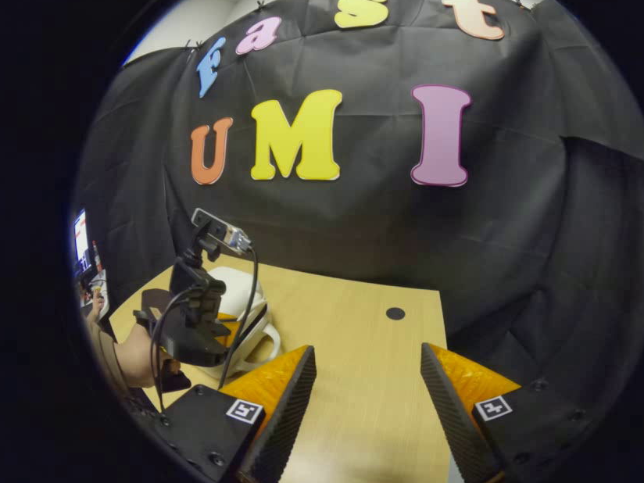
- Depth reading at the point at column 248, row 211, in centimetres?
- The camera is 89.9 cm from the point at column 248, row 211.
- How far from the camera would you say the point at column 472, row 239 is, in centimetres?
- It's about 65.9 cm away.
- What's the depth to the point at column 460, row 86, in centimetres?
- Depth: 50.8 cm.
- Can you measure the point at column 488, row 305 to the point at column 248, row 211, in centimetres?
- Best guess: 92.0 cm.
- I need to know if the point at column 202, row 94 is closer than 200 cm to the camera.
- Yes
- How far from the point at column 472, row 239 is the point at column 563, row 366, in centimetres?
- About 59.9 cm, straight-line.
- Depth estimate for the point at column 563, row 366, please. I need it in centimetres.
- Around 43.8 cm.
